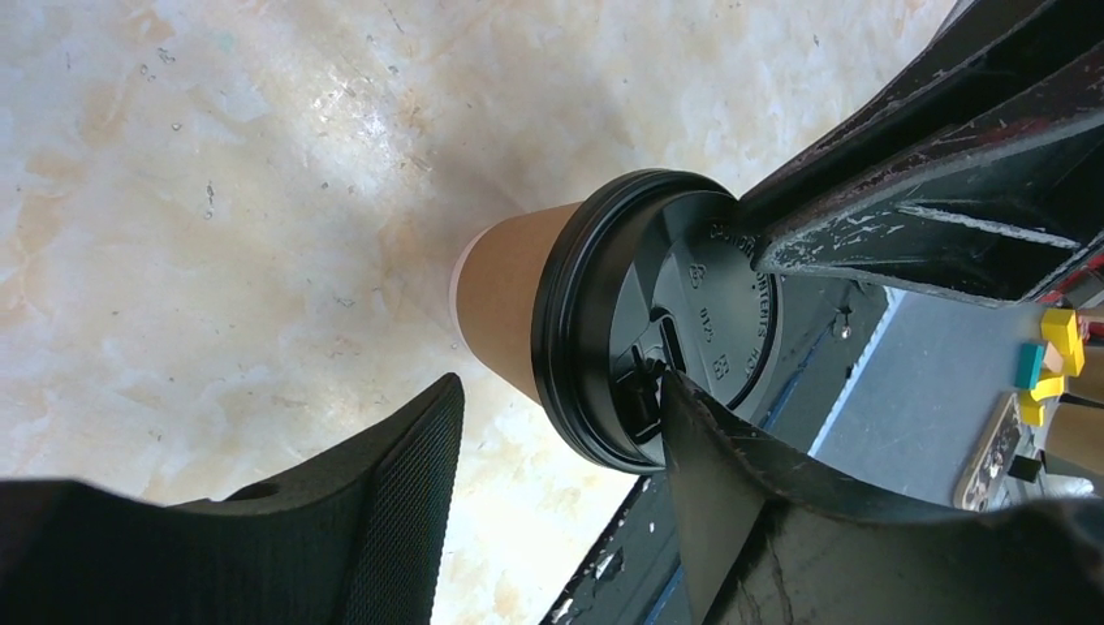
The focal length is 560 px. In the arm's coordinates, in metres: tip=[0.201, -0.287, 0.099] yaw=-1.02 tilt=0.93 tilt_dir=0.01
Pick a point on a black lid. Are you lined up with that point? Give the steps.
Black lid: pixel (656, 302)
Spot straight below the gripper: (561, 385)
Gap right in the image ≈ 0.017 m
Gap up in the image ≈ 0.022 m
Image right, in the arm's axes = (cos(yaw), sin(yaw)) = (cos(-1.02), sin(-1.02)) = (0.523, -0.852)
Image up, in the arm's axes = (-sin(yaw), cos(yaw)) = (0.852, 0.523)
Move = gap right × image right + gap up × image up = 0.017 × (0.523, -0.852) + 0.022 × (0.852, 0.523) = (0.028, -0.003) m
New position = tip + move = (0.201, -0.287) + (0.028, -0.003) = (0.229, -0.290) m
Length of the move = √(0.028² + (-0.003)²) = 0.028 m
Lined up (within 0.02 m)? 0.028 ≥ 0.02, so no
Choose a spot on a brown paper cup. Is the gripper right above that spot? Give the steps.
Brown paper cup: pixel (500, 266)
Spot straight below the gripper: (561, 385)
Gap right in the image ≈ 0.002 m
Gap up in the image ≈ 0.030 m
Image right, in the arm's axes = (cos(yaw), sin(yaw)) = (cos(-1.02), sin(-1.02)) = (0.523, -0.852)
Image up, in the arm's axes = (-sin(yaw), cos(yaw)) = (0.852, 0.523)
Move = gap right × image right + gap up × image up = 0.002 × (0.523, -0.852) + 0.030 × (0.852, 0.523) = (0.027, 0.014) m
New position = tip + move = (0.201, -0.287) + (0.027, 0.014) = (0.228, -0.273) m
Length of the move = √(0.027² + 0.014²) = 0.030 m
Lined up (within 0.02 m)? 0.030 ≥ 0.02, so no
